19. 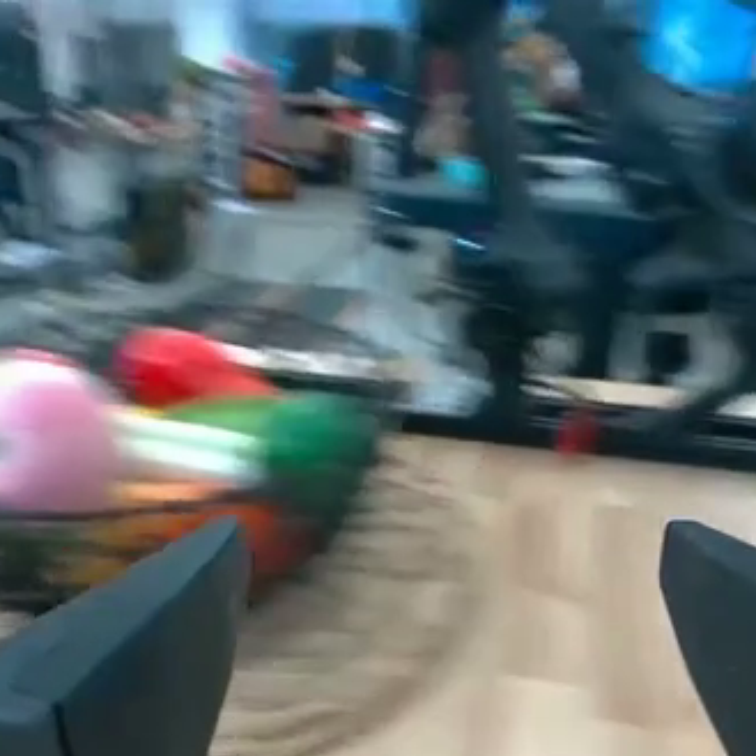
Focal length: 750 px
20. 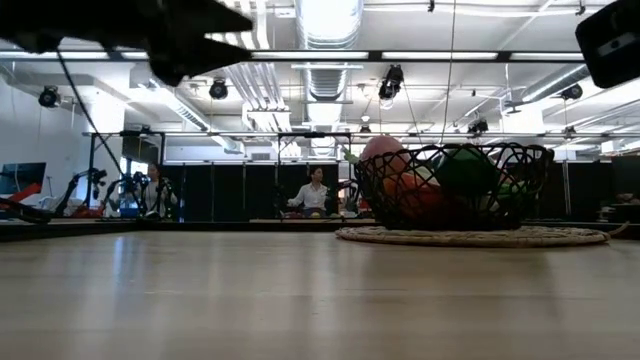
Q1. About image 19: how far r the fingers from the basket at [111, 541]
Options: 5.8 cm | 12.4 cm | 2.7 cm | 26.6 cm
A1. 26.6 cm

